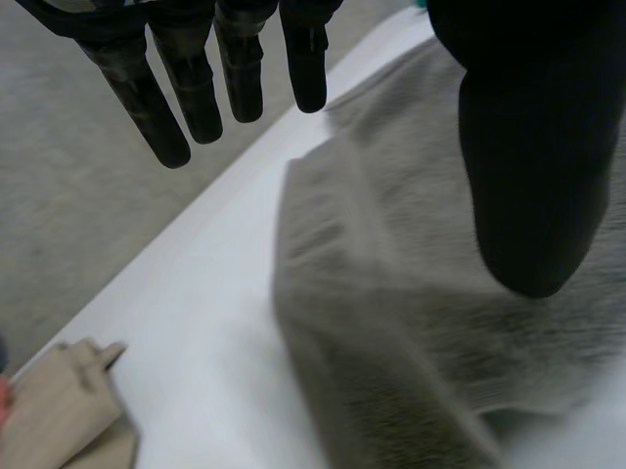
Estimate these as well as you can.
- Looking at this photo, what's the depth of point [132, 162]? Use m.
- about 0.602 m
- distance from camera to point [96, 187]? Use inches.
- about 22.6 in
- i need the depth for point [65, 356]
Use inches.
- about 12.7 in
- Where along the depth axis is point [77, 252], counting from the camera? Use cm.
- about 56.9 cm
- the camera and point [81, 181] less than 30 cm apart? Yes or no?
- no
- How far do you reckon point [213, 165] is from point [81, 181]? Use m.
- about 0.209 m
